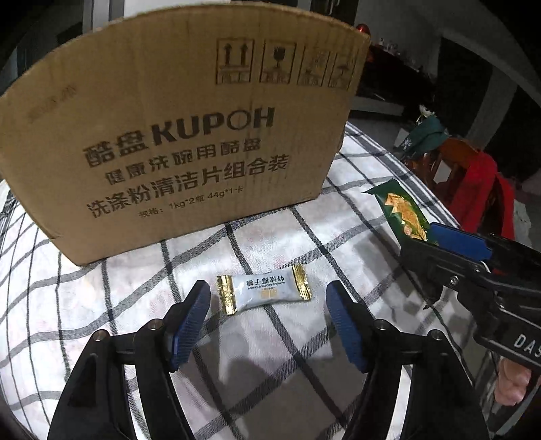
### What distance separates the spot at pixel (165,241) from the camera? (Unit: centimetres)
14.9

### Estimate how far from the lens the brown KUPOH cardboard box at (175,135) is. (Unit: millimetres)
88

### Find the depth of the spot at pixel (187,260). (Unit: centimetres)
14.2

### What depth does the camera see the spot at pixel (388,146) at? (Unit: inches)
77.0

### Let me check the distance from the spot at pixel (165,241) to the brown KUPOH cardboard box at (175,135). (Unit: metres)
0.089

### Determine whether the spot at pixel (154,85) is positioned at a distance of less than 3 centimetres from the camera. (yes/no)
no

